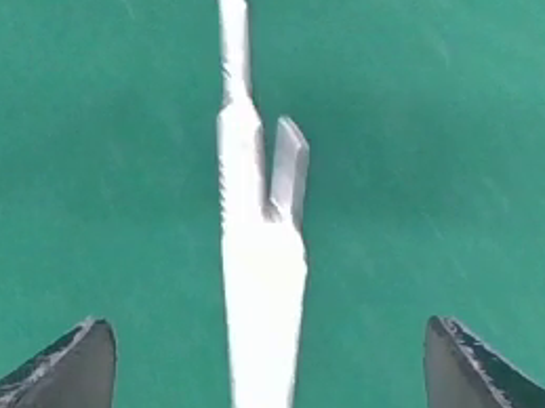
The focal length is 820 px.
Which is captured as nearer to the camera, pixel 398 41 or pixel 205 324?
pixel 398 41

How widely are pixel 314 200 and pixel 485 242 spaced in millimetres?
45

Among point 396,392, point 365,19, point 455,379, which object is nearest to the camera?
point 455,379

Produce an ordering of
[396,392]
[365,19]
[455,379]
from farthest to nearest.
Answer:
[396,392], [365,19], [455,379]

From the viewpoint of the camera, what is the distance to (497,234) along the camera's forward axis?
0.209m

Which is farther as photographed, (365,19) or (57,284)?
(57,284)

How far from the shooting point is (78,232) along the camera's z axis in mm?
225

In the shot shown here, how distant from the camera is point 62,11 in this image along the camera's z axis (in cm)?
21.0

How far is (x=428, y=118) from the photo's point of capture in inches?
8.04

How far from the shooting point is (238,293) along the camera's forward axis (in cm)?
22.3

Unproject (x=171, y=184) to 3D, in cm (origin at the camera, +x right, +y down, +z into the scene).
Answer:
(-2.6, -0.5, 21.8)

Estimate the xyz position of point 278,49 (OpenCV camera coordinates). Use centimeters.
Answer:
(0.2, -3.9, 20.5)

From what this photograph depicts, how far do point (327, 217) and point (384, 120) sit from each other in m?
0.029

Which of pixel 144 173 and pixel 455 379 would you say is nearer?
pixel 455 379

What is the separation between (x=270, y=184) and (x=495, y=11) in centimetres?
7.1

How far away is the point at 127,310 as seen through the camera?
0.229 m

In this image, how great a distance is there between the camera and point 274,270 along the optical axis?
22.0 centimetres

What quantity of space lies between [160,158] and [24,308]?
6.0cm

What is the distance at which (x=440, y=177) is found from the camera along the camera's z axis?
207 millimetres

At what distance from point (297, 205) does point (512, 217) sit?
5.5cm

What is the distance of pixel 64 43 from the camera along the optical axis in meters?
0.212

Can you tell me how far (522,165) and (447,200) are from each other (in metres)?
0.021

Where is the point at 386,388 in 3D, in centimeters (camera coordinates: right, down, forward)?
(3.1, 5.0, 22.4)
